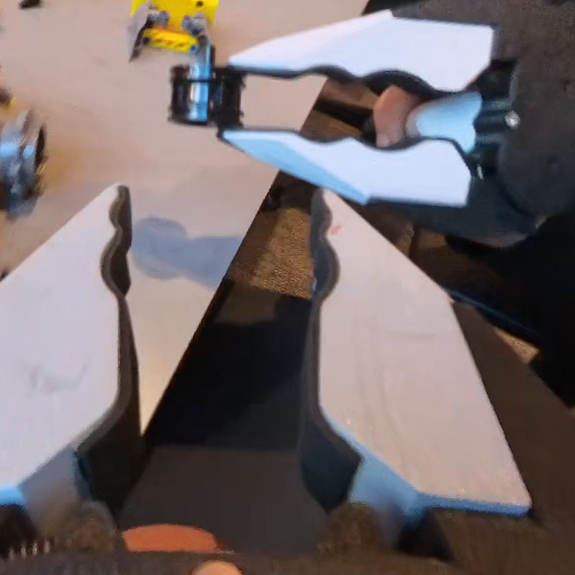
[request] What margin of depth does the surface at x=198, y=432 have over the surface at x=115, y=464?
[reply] roughly 10.0 inches
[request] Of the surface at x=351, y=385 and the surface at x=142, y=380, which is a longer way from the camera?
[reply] the surface at x=142, y=380
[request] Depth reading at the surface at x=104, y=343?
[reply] roughly 3.2 inches
